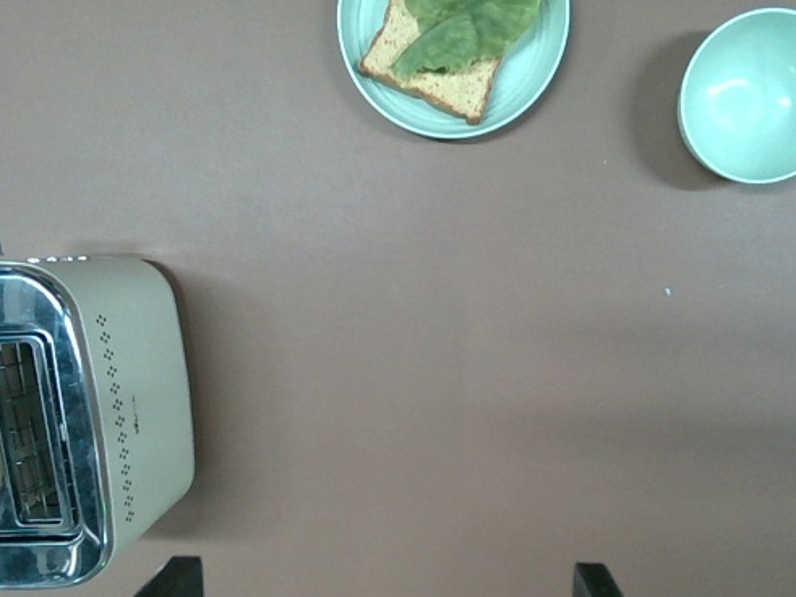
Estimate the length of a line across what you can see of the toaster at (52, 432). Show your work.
Real span ≈ 24.8 cm
Edge pixels: (32, 258), (70, 584)
Span in pixels = √((70 - 32)² + (584 - 258)²) = 328 px
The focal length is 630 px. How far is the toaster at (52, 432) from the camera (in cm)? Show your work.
Depth = focal length × real span / span in pixels = 630 × 24.8 / 328 = 47.6 cm
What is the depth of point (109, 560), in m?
0.483
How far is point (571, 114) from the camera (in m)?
0.563
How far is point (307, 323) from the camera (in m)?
0.611
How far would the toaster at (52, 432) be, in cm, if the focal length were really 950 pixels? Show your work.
Depth = focal length × real span / span in pixels = 950 × 24.8 / 328 = 71.8 cm
